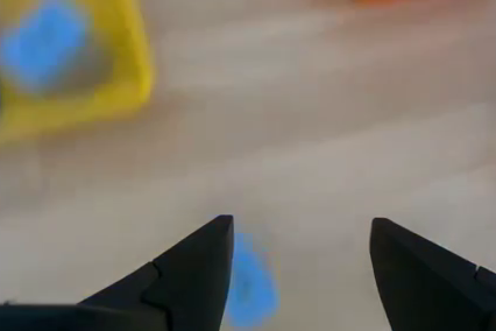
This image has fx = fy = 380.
Q1. Were the light blue block near 41,47 exchanged with an item placed at the very middle of the picture, in which direction, right or left, would the item be carried? Format: JSON
A1. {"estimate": "left"}

Q2. Which direction, right or left, do you sweep the light blue block near 41,47 to get it farther from the gripper, as the camera sees it? Format: JSON
A2. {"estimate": "left"}

